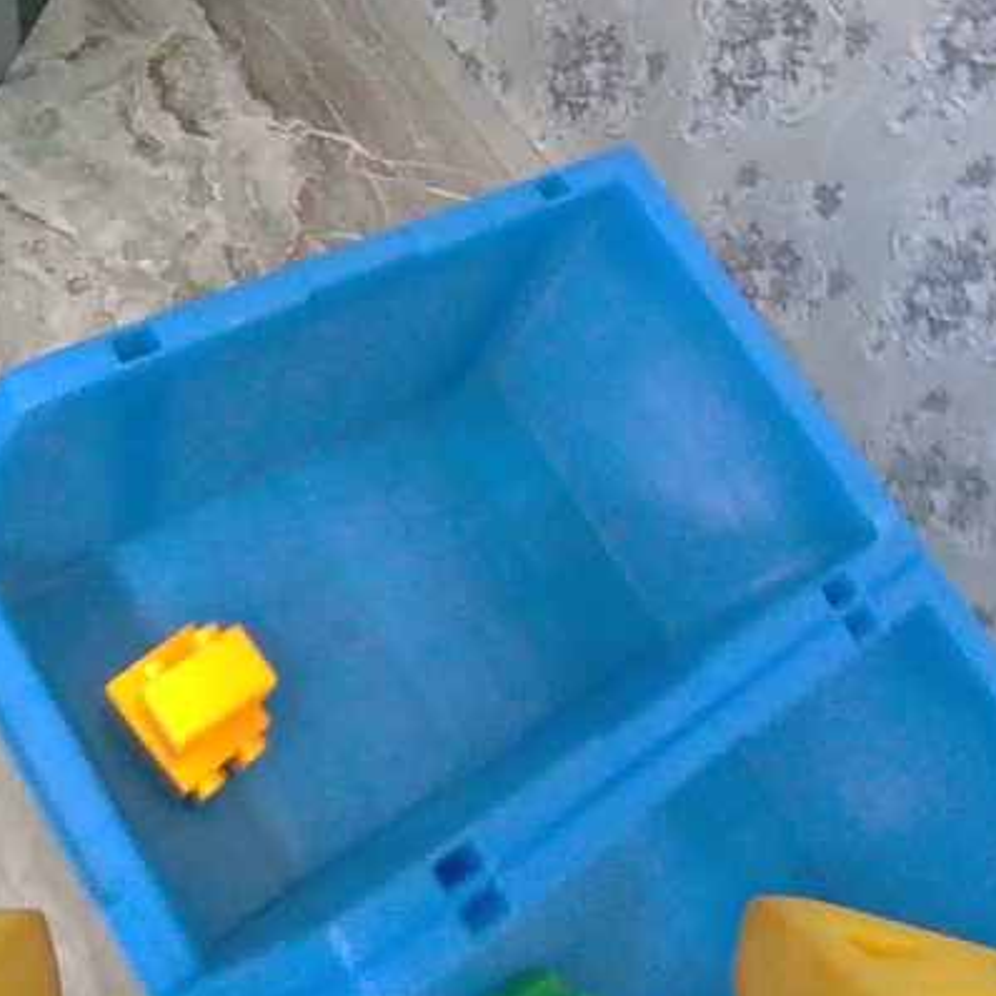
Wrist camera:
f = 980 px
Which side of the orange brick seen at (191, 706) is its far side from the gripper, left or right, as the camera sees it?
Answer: left
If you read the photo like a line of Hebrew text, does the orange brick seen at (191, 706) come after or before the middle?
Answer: after
